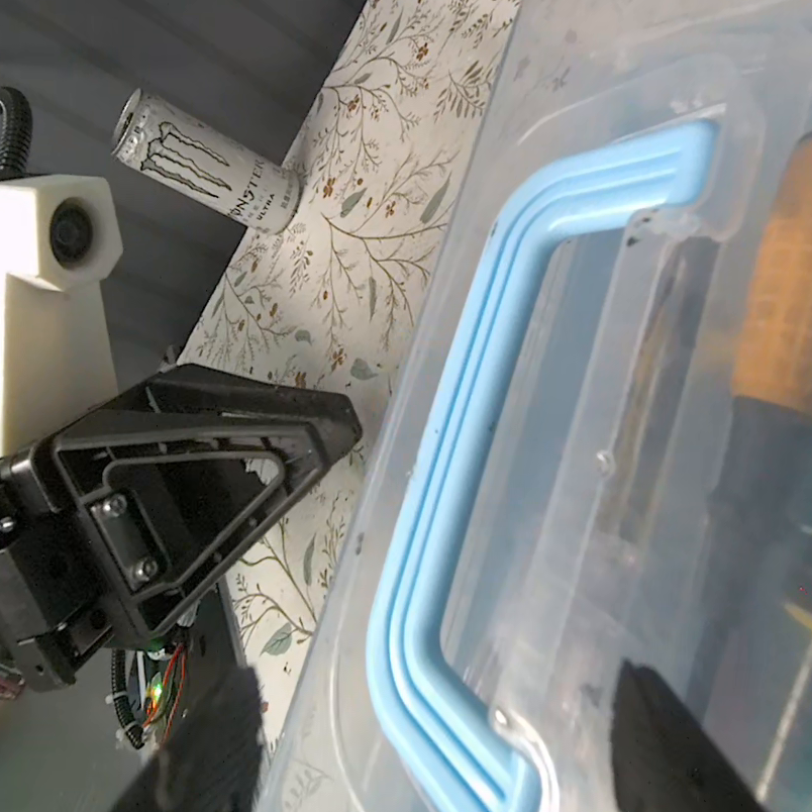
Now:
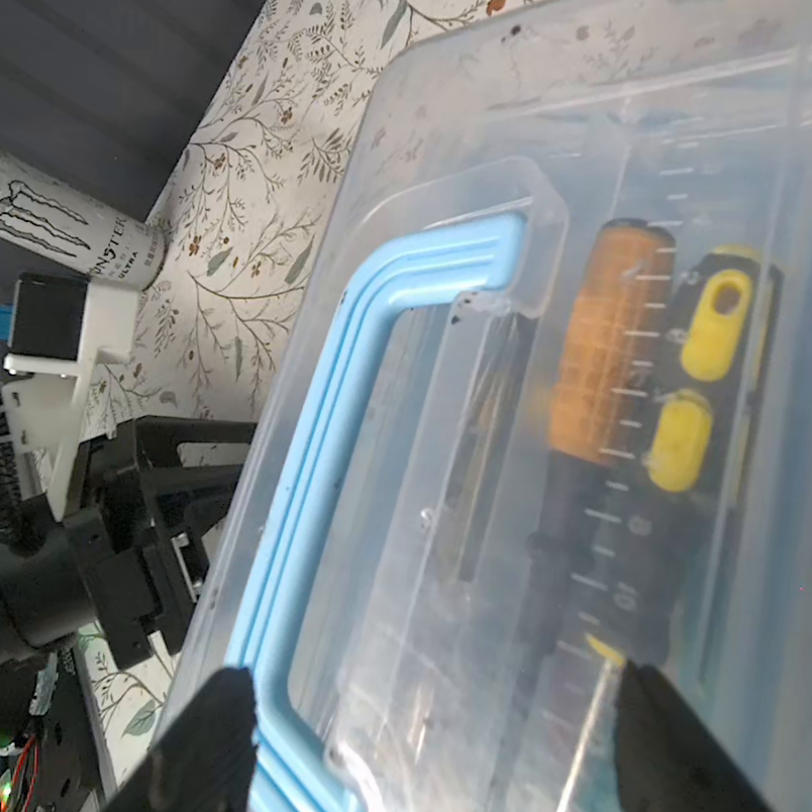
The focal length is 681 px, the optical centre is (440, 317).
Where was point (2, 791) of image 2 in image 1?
[154, 691]
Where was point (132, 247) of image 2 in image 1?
[269, 190]
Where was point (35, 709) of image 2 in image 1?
[182, 621]
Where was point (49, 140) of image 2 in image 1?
[194, 86]
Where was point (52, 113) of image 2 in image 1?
[196, 59]
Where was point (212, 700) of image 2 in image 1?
on the gripper
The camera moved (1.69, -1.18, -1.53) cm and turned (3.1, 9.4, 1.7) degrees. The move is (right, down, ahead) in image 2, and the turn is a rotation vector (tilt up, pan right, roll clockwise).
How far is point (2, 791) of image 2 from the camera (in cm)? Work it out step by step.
Same point in image 1: (154, 691)
Lens distortion: small, but non-square pixels can throw off triangulation
Depth by eye ≈ 44.0 cm
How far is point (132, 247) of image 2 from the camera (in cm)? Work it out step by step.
Same point in image 1: (269, 190)
Lens distortion: small, but non-square pixels can throw off triangulation
Depth by eye ≈ 56.7 cm
